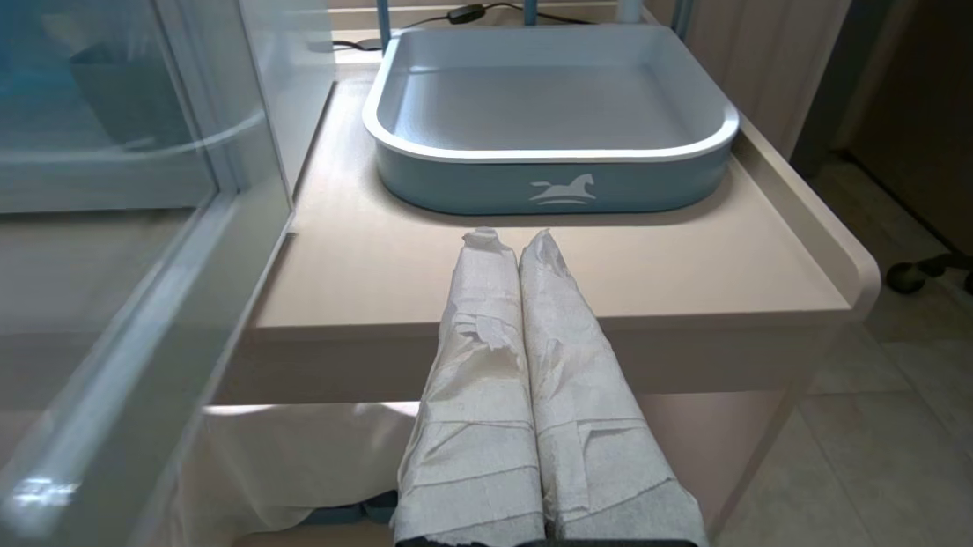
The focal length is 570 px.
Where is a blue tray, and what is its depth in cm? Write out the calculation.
Location: (552, 171)
Edges: (364, 125), (738, 113)
Apparent span = √((738 - 364)² + (125 - 113)²) = 374 px
True span ≈ 33.9 cm
Depth = focal length × true span / apparent span = 570 × 33.9 / 374 = 51.7 cm
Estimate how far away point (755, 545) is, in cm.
117.5
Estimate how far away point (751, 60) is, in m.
0.973
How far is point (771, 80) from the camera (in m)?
0.995
